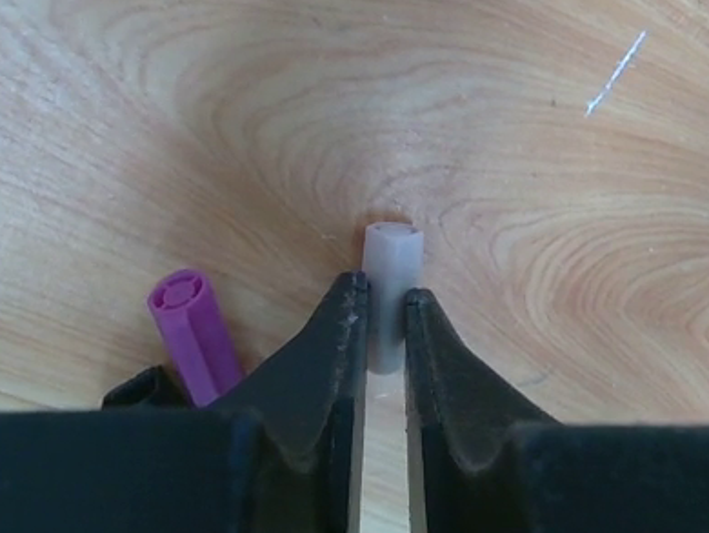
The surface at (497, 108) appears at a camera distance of 14.9 centimeters.
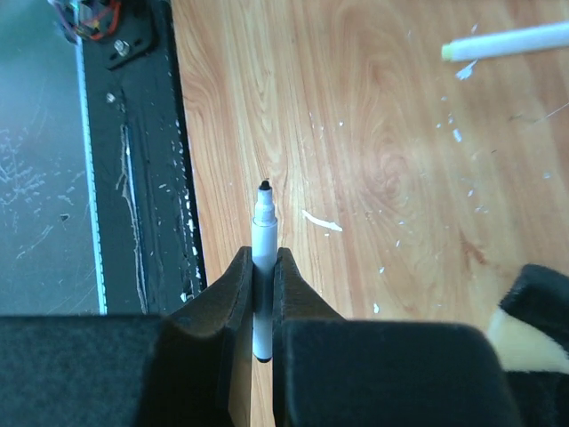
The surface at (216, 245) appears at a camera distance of 29.4 centimeters.
